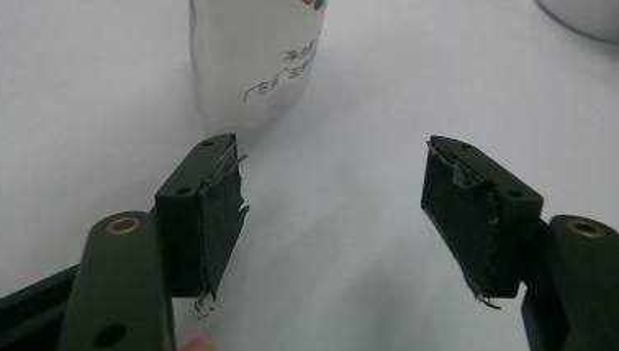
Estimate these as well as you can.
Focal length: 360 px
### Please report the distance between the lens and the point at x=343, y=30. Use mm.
199

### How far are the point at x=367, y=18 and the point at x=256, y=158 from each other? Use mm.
128

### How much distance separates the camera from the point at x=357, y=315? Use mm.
112

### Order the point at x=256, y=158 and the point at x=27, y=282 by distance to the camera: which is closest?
point at x=27, y=282

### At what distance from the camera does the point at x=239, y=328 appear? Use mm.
102

